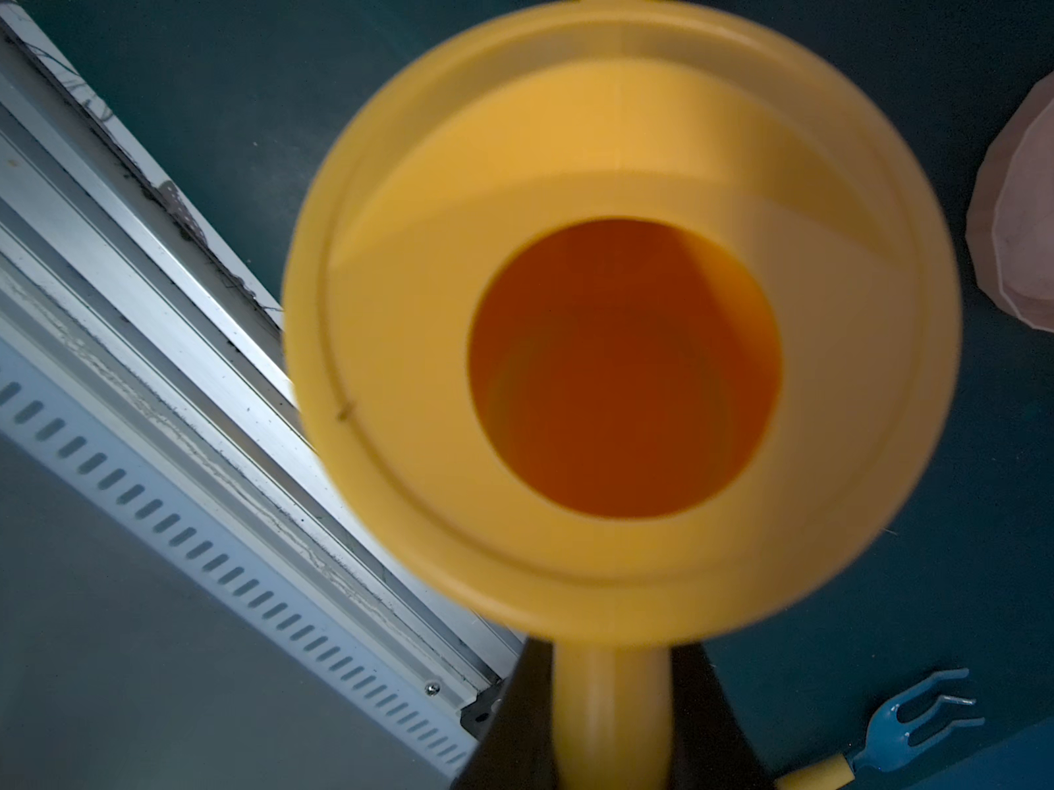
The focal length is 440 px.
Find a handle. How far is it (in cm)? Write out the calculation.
Position in the image: (613, 686)
Endpoints: (553, 716), (672, 716)
Span in the image = 672 - 553 = 119 px
Real span ≈ 1.6 cm
Distance from the camera = focal length · real span / span in the image = 440 · 1.6 / 119 = 5.9 cm
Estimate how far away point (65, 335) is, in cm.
21.1
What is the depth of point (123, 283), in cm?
20.6
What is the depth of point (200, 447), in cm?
24.1
